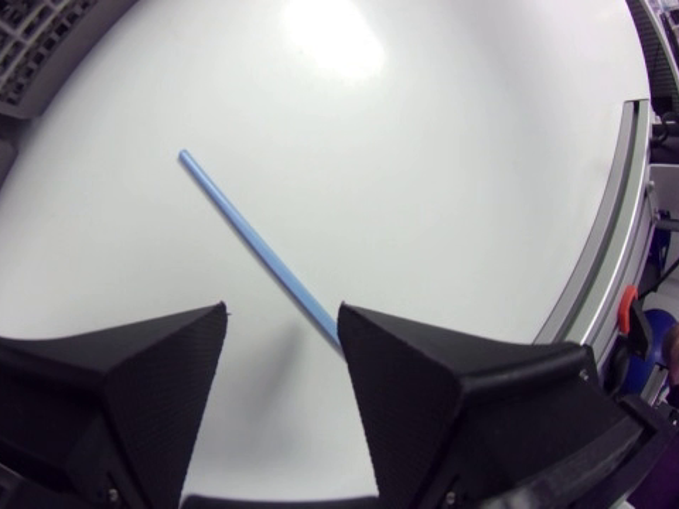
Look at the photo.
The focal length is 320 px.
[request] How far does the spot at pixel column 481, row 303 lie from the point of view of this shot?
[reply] around 17.4 centimeters
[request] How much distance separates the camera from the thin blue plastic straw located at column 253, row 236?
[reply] around 12.6 centimeters
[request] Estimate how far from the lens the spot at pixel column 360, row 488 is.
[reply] around 18.0 centimeters
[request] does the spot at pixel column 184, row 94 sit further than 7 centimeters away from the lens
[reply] yep
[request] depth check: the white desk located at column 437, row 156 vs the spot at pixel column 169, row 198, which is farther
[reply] the white desk located at column 437, row 156
